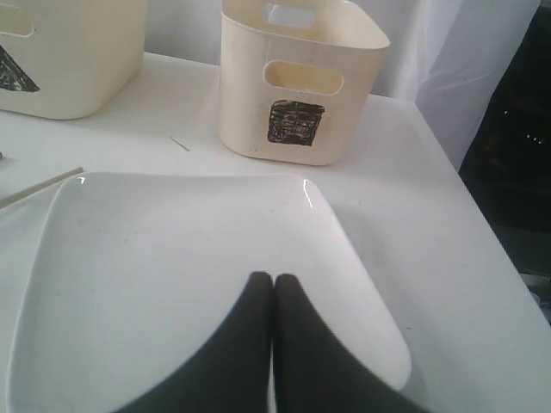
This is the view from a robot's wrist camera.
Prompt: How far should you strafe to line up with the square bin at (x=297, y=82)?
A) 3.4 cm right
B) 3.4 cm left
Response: A

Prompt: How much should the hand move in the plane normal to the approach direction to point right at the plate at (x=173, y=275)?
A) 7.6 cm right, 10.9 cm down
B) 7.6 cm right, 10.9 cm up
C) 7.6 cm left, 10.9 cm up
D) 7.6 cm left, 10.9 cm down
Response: D

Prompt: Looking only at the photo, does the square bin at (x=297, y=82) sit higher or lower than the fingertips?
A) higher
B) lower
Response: A

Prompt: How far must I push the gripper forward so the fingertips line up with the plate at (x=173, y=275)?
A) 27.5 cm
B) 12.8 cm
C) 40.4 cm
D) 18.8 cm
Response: D

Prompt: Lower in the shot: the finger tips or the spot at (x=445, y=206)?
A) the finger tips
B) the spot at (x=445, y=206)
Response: A

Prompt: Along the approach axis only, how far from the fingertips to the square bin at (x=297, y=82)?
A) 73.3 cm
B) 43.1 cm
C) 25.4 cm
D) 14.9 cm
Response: B

